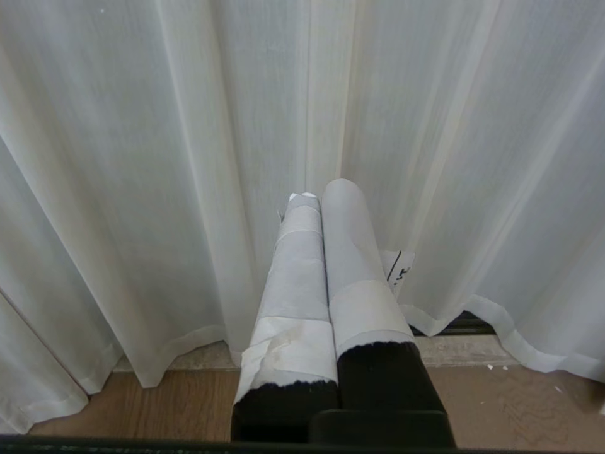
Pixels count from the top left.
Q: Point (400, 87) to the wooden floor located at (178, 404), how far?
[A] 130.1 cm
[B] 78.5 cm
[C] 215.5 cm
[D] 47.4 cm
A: B
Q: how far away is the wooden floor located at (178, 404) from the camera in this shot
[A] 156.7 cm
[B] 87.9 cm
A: B
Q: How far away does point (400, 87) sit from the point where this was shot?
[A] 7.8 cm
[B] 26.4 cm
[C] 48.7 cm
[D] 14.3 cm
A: C
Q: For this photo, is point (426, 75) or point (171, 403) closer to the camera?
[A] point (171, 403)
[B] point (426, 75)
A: B
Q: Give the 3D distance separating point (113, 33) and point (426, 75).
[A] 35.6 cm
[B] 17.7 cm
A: A
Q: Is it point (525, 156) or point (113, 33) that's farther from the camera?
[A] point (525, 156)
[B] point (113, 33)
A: A
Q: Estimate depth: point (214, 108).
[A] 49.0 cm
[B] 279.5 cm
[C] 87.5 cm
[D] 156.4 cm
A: A
